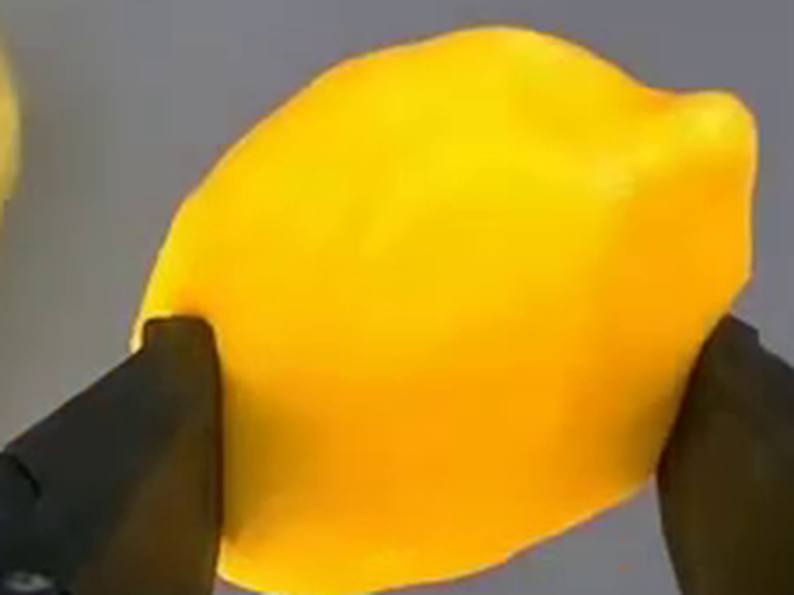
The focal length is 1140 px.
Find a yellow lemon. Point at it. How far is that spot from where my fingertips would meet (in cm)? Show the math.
Where the fingertips would meet: pixel (454, 367), depth ≈ 11.0 cm
Yellow lemon: pixel (459, 246), depth ≈ 9.2 cm
Ahead = object depth - fingertip depth = 9.2 - 11.0 = -1.8 cm
Right of the fingertips ≈ -0.1 cm
Down from the fingertips ≈ -1.3 cm
Distance = √(ahead² + right² + down²) = √((-1.8)² + (-0.1)² + (-1.3)²) = 2.2 cm
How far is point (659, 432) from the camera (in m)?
0.10
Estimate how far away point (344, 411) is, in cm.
9.5
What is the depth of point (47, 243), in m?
0.23
